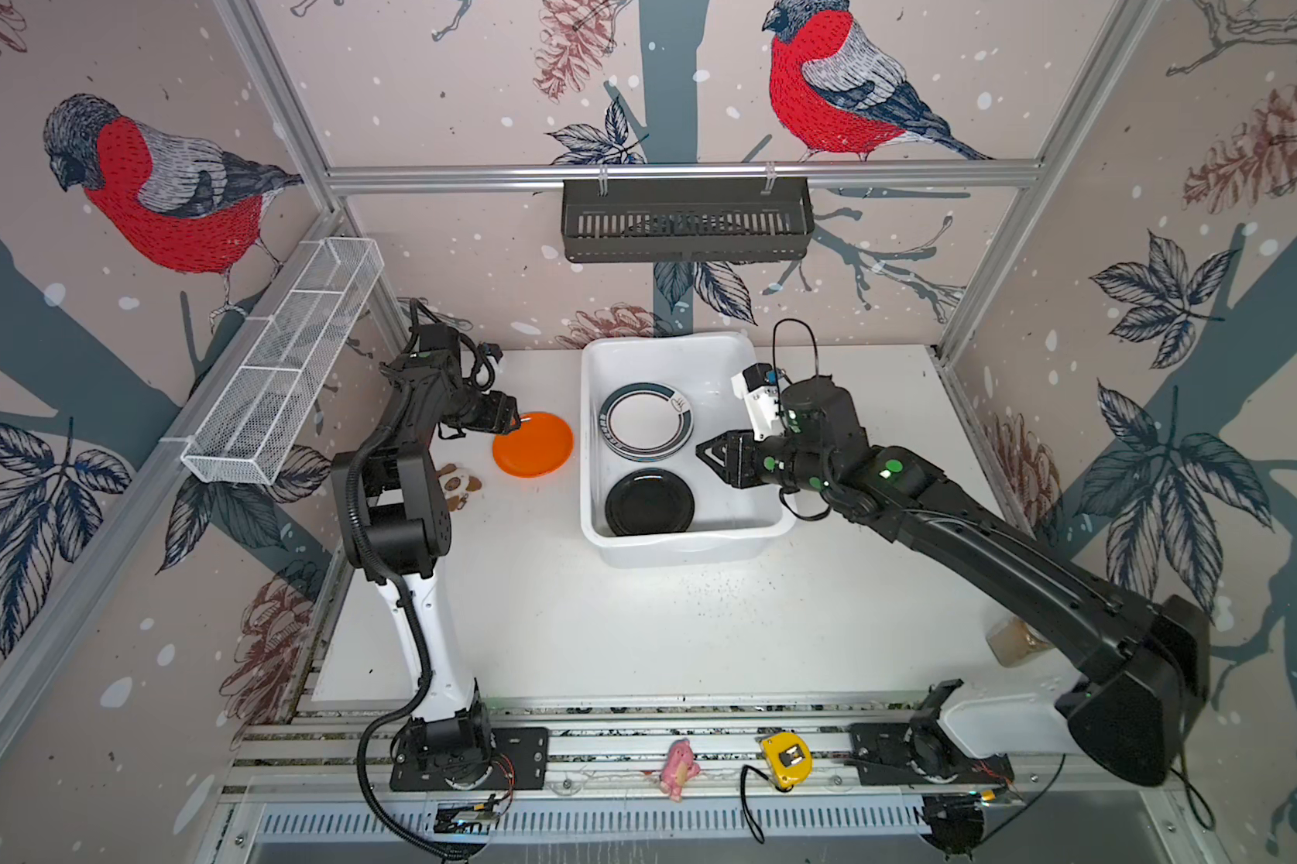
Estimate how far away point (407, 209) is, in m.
1.017
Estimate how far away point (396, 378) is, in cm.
71.2
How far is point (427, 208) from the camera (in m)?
1.019
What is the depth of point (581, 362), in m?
1.028
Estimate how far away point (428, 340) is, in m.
0.829
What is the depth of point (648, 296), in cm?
117.2
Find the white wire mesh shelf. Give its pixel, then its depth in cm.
(331, 276), 92.6 cm
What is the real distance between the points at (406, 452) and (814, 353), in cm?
41.5
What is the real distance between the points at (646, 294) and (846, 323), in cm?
44.6
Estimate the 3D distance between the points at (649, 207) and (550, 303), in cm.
33.1
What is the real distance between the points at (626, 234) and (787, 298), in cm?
36.8
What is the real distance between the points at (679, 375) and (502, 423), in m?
0.350
